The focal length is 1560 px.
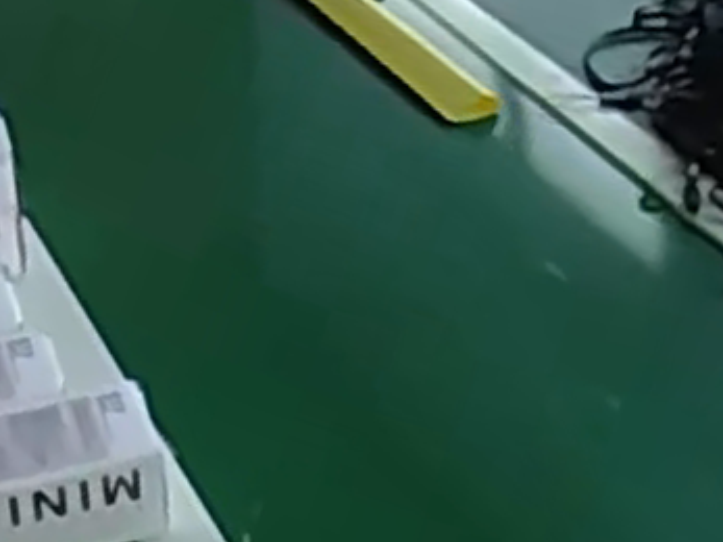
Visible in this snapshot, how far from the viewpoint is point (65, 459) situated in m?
0.81

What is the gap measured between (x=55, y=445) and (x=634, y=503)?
50.9 cm

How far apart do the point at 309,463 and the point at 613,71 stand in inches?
21.30

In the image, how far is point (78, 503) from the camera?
2.666 feet

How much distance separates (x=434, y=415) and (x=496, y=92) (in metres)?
0.34

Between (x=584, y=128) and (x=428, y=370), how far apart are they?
0.30 meters

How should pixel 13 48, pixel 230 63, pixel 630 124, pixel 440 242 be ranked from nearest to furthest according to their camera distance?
pixel 630 124 → pixel 440 242 → pixel 230 63 → pixel 13 48

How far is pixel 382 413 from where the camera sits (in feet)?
4.81

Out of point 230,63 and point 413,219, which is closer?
point 413,219

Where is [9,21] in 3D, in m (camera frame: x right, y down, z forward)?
(-0.398, -0.281, 1.730)

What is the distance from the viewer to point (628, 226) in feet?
3.82

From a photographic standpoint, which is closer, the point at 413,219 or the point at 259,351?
the point at 413,219

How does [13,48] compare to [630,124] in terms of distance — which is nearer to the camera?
[630,124]

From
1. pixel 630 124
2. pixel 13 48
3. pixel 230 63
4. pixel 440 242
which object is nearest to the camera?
pixel 630 124

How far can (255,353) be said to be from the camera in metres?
1.61

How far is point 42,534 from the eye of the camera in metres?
0.81

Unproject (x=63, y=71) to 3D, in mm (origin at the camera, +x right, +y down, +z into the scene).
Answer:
(-331, -221, 1712)

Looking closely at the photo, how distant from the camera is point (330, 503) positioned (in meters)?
1.55

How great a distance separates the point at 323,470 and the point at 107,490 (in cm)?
74.8

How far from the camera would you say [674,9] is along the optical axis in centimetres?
131.0

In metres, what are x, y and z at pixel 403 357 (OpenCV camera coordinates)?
(0.037, 0.078, 1.423)

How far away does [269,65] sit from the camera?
1475mm

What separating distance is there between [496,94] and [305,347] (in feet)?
1.43
